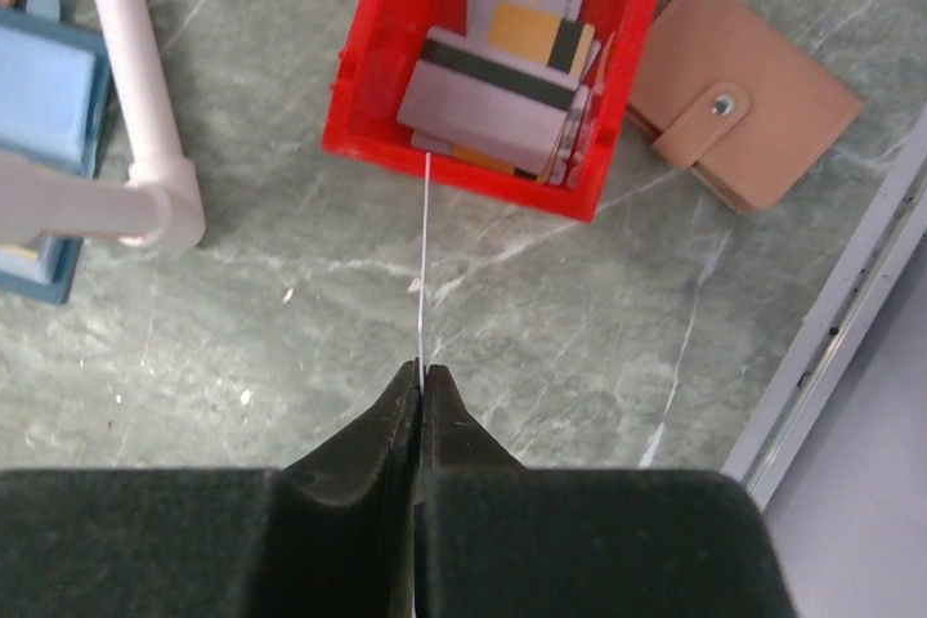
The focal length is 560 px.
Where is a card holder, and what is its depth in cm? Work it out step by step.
Position in the image: (744, 110)
Edges: (676, 166), (781, 36)
Span in pixels = sqrt((781 - 676)^2 + (166 - 36)^2) = 167 px
Actual span: about 8.1 cm
Depth = focal length * actual span / span in pixels = 560 * 8.1 / 167 = 27.2 cm
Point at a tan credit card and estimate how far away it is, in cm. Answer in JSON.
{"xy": [540, 37], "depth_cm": 29.5}
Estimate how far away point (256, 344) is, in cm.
32.6
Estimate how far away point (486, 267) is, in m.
0.31
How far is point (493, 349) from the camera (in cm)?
31.3
